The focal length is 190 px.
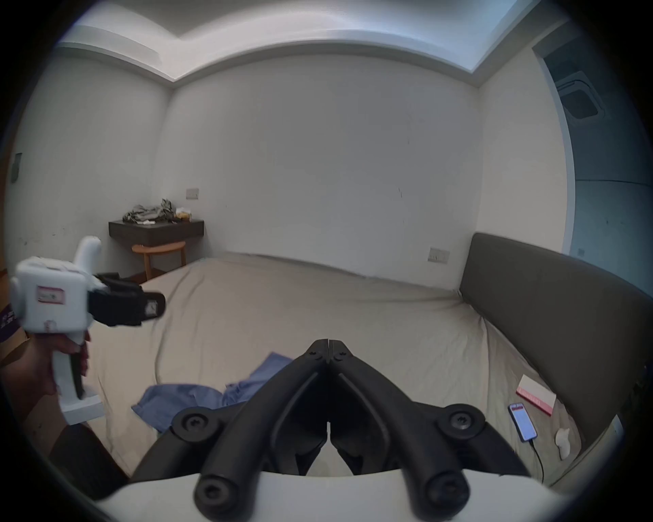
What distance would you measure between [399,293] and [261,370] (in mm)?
975

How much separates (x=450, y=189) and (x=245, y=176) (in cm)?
161.5

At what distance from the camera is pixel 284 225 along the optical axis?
57.24 inches

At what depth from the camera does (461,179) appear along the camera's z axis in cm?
116.2

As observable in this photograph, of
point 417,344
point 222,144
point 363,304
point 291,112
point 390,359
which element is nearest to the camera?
point 390,359

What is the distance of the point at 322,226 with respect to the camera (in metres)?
1.417

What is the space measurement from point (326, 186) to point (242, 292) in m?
0.922

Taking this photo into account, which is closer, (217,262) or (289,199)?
(217,262)

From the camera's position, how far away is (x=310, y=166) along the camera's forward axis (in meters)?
1.318

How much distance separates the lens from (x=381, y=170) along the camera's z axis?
1254 mm

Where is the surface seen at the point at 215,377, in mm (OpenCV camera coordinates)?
(-300, 314, 411)

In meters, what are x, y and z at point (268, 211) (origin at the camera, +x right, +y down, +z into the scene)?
(-0.448, -0.394, 1.444)

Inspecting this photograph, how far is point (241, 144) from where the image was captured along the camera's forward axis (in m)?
1.335

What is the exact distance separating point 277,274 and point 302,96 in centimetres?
141.3

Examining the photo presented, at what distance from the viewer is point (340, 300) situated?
0.986m

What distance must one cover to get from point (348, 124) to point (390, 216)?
765mm

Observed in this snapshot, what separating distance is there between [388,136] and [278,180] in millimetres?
894

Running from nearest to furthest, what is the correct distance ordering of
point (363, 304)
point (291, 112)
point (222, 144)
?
point (363, 304), point (291, 112), point (222, 144)

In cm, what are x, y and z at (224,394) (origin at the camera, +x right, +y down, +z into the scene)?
(-25.4, 33.2, 36.5)

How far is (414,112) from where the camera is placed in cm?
108.9

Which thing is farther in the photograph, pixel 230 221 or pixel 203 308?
pixel 230 221

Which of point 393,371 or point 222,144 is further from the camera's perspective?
point 222,144

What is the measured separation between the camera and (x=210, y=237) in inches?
62.14
